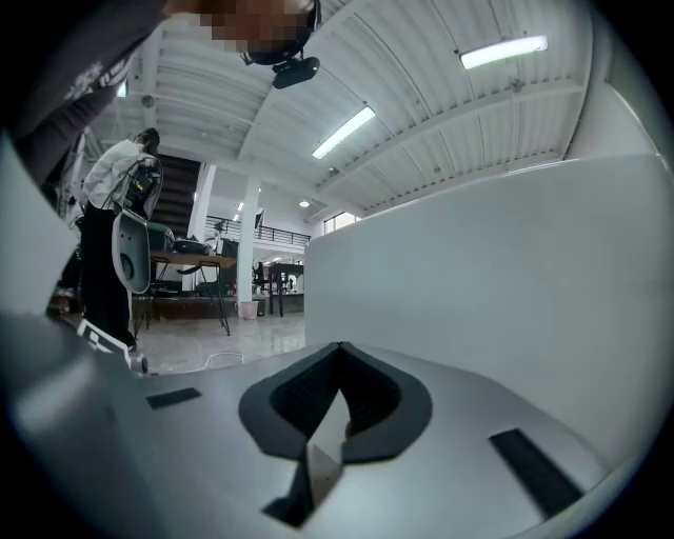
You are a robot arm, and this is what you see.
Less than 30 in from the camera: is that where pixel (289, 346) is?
no

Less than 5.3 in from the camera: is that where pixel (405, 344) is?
no

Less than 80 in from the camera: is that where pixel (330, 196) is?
no

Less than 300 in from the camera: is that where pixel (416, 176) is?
yes

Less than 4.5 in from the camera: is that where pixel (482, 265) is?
no

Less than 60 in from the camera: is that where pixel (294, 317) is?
no

